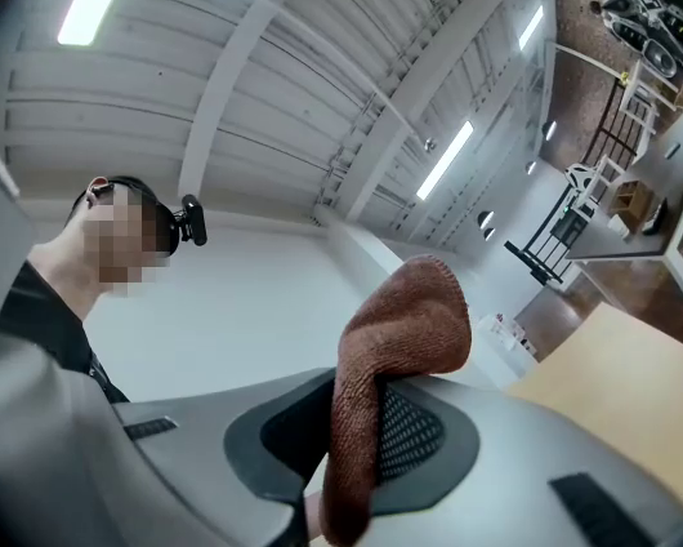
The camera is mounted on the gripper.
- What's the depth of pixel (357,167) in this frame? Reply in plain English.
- Looking through the camera, pixel (357,167) is about 1.96m away.
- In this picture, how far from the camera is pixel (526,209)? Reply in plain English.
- The distance between the camera and pixel (526,209) comes out to 3.97m.
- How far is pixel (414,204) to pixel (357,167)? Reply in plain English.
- The segment joining pixel (414,204) and pixel (357,167) has a length of 1.75m.
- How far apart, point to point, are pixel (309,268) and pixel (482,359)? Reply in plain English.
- Straight-line distance, pixel (309,268) to pixel (482,359): 1.55m.
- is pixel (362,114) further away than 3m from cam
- no
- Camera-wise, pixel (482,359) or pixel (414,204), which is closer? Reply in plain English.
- Pixel (482,359) and pixel (414,204) differ in depth, and the closer of them is pixel (482,359).
